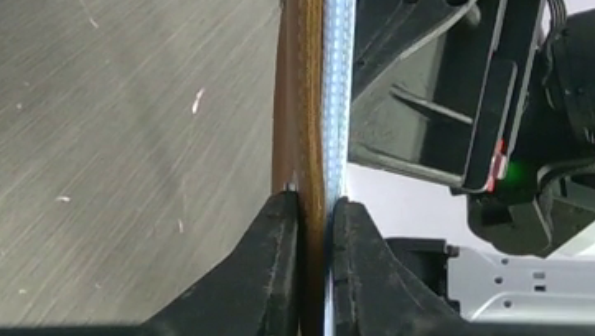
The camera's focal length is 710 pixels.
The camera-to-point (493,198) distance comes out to 37 cm.
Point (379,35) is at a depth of 23 cm.
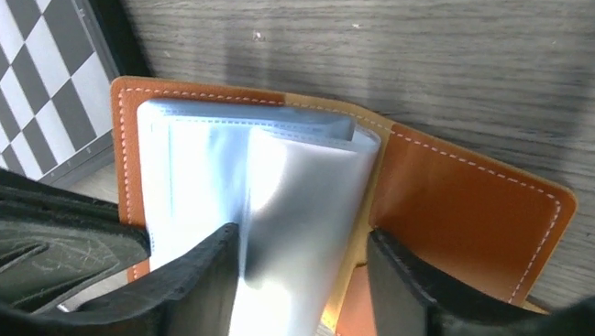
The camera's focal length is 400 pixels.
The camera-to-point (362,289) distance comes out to 16 cm.
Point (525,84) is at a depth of 11 cm.
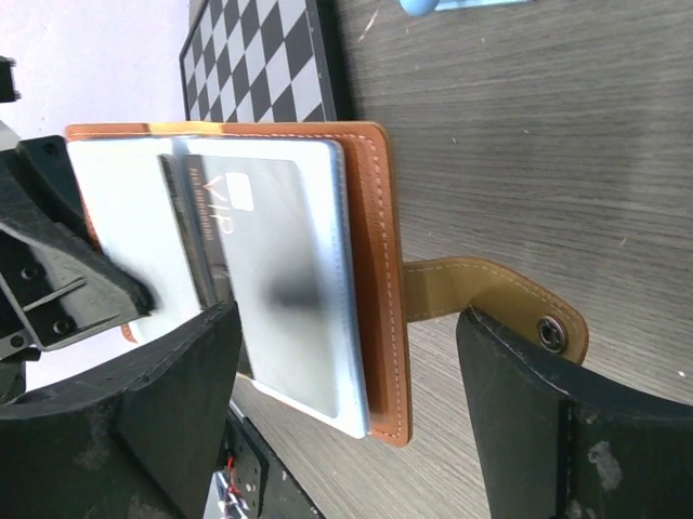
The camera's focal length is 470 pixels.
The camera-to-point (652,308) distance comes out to 17 cm.
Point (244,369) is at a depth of 17 cm.
